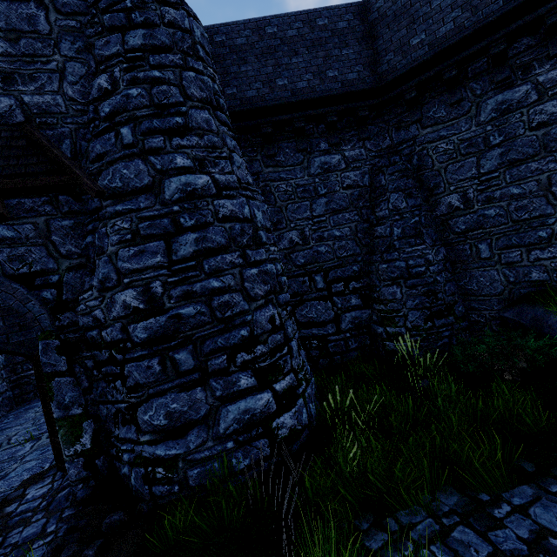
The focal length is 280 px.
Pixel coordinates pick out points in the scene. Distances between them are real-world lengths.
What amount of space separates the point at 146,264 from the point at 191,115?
10.0 feet

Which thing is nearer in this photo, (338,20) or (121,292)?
(121,292)

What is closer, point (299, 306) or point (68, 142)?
point (68, 142)

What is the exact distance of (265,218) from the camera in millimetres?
6102

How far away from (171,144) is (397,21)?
7556 mm

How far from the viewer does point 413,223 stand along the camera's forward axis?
7988 millimetres

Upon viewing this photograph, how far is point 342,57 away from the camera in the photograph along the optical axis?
8219 mm

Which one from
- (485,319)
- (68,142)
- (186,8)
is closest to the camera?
(68,142)

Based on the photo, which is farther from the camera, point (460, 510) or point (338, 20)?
point (338, 20)

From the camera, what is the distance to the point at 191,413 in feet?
15.6

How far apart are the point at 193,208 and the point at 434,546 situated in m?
5.60

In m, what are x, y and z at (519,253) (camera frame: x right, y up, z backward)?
(6.29, 0.65, -7.29)

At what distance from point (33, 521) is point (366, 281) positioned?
899cm

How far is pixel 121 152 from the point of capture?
4969mm

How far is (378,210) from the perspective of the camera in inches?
339

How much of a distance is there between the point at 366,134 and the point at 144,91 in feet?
20.9

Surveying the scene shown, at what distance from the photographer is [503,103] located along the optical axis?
702 centimetres

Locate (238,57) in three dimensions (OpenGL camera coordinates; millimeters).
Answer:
(-1143, 6368, -8039)

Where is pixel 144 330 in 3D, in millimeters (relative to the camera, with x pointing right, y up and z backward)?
(-2218, -854, -4594)

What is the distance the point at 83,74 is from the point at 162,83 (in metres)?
1.52

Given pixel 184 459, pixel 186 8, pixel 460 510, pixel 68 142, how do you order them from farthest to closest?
pixel 186 8 → pixel 68 142 → pixel 184 459 → pixel 460 510

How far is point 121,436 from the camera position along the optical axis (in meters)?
4.93

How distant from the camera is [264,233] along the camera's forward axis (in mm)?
5750
